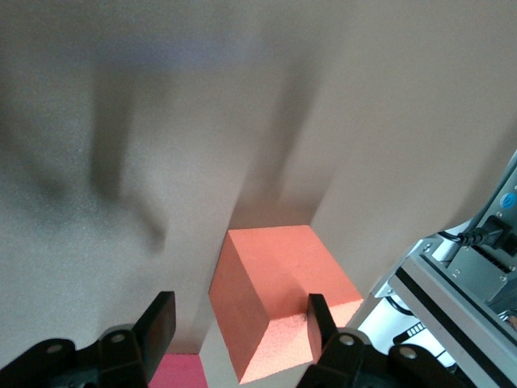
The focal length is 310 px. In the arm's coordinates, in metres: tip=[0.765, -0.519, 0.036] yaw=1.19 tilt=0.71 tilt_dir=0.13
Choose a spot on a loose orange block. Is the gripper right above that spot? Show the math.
Loose orange block: pixel (283, 282)
Spot straight below the gripper: (241, 315)
Gap right in the image ≈ 0.024 m
Gap up in the image ≈ 0.015 m
Image right, in the arm's axes = (cos(yaw), sin(yaw)) = (cos(1.19), sin(1.19)) = (0.372, 0.928)
Image up, in the arm's axes = (-sin(yaw), cos(yaw)) = (-0.928, 0.372)
Move = gap right × image right + gap up × image up = 0.024 × (0.372, 0.928) + 0.015 × (-0.928, 0.372) = (-0.005, 0.028) m
Target = tip + move = (0.765, -0.519) + (-0.005, 0.028) = (0.760, -0.491) m
Distance to move = √((-0.005)² + 0.028²) = 0.028 m
Lined up (within 0.02 m)? 0.028 ≥ 0.02, so no
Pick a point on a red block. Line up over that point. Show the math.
Red block: pixel (174, 372)
Spot straight below the gripper: (241, 315)
Gap right in the image ≈ -0.048 m
Gap up in the image ≈ -0.092 m
Image right, in the arm's axes = (cos(yaw), sin(yaw)) = (cos(1.19), sin(1.19)) = (0.372, 0.928)
Image up, in the arm's axes = (-sin(yaw), cos(yaw)) = (-0.928, 0.372)
Move = gap right × image right + gap up × image up = -0.048 × (0.372, 0.928) + (-0.092) × (-0.928, 0.372) = (0.068, -0.079) m
Target = tip + move = (0.765, -0.519) + (0.068, -0.079) = (0.833, -0.598) m
Distance to move = √(0.068² + (-0.079)²) = 0.104 m
Lined up already (within 0.02 m)? 0.104 ≥ 0.02, so no
